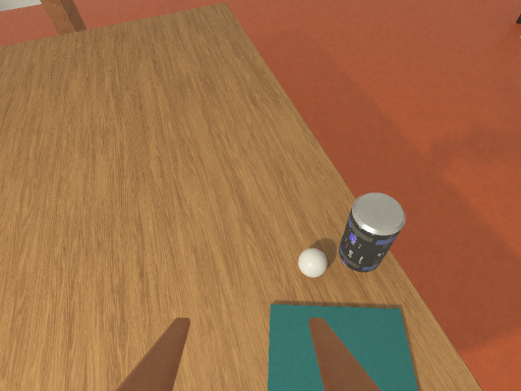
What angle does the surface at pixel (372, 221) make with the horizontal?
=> 1 deg.
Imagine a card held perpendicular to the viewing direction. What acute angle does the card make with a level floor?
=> 37 deg.
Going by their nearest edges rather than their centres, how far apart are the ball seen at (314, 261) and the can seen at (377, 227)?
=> 0.027 m.
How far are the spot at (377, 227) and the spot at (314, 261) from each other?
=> 0.106 m.
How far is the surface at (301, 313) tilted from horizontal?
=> 0 deg.
